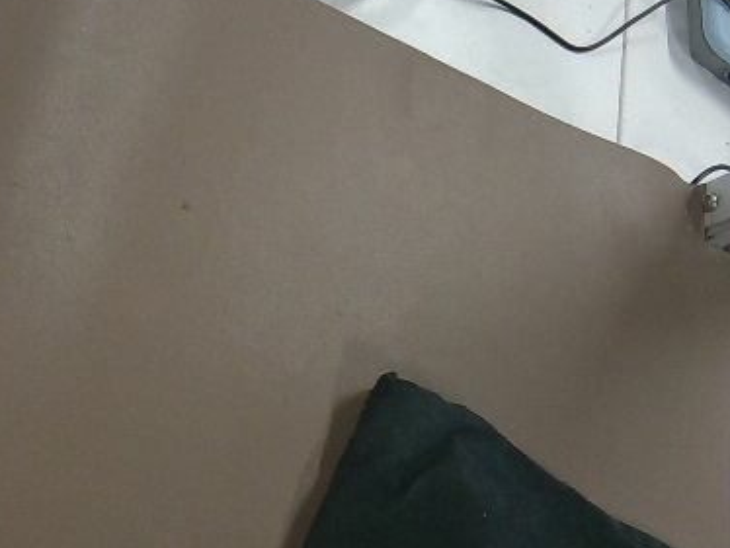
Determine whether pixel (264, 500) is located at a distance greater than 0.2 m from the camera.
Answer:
Yes
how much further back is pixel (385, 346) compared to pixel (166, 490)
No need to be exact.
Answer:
Around 0.06 m
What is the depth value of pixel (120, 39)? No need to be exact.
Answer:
Around 0.34 m
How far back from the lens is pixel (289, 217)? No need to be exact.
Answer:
Around 0.35 m
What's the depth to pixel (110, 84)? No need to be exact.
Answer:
Around 0.33 m
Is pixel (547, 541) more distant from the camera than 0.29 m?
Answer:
Yes
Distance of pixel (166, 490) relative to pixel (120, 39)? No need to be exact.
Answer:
Around 0.17 m
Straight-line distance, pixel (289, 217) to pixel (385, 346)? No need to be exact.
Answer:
Around 0.06 m
